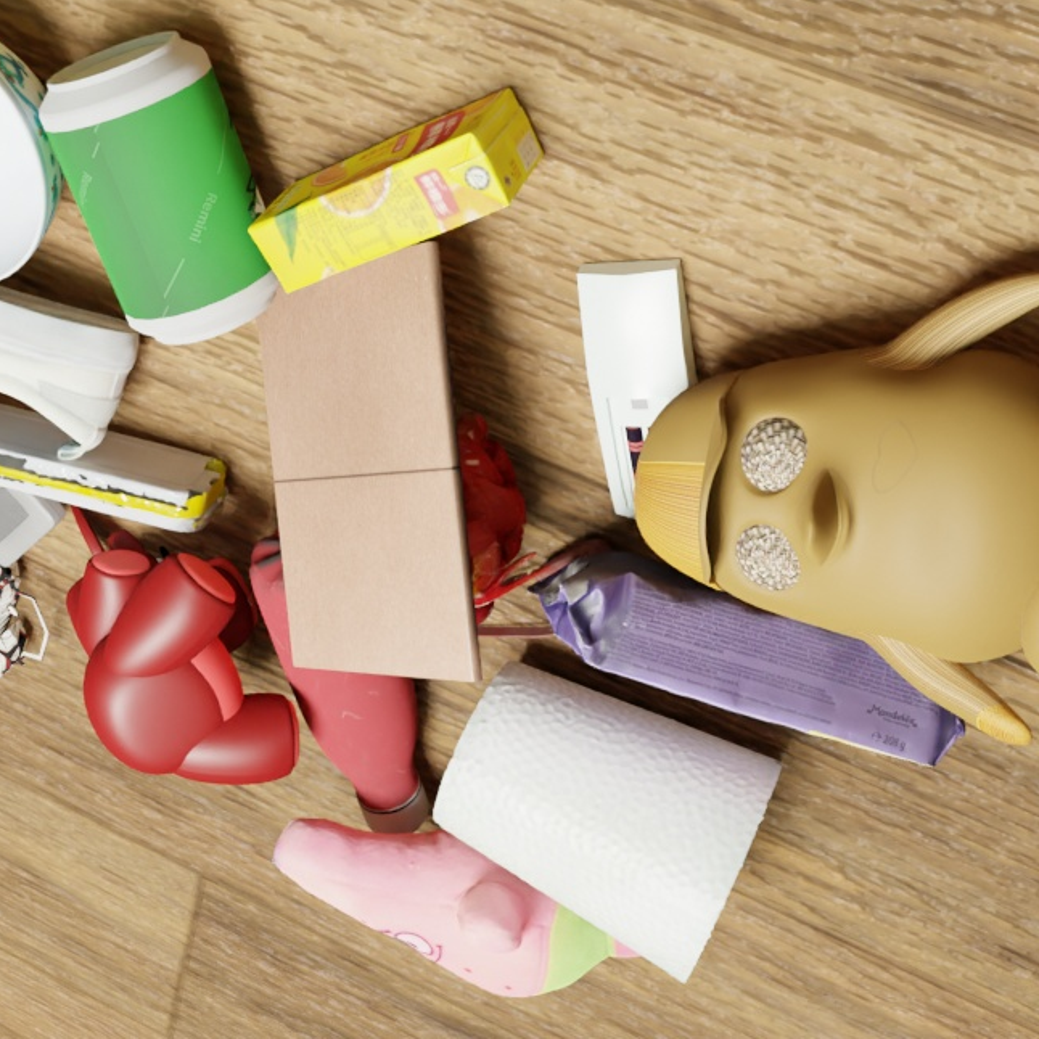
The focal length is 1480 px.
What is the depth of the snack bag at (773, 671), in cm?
73.2
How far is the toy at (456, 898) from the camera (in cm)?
90.8
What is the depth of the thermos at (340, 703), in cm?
90.3
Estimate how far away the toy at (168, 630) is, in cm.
90.5
